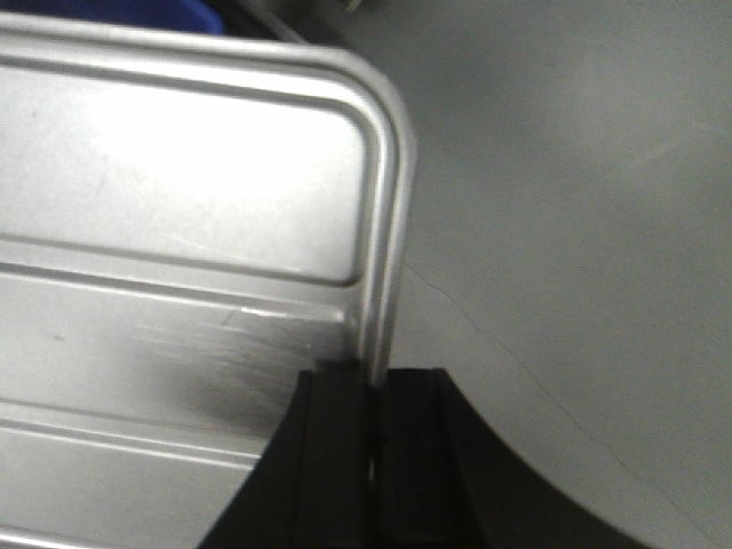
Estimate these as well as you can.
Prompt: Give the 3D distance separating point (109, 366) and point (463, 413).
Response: 8.0 centimetres.

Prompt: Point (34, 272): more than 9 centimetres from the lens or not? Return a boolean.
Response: True

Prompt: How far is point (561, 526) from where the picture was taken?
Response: 6.7 centimetres.

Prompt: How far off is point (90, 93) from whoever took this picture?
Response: 10.8 centimetres.

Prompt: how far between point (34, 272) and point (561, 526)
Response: 11.1 centimetres.

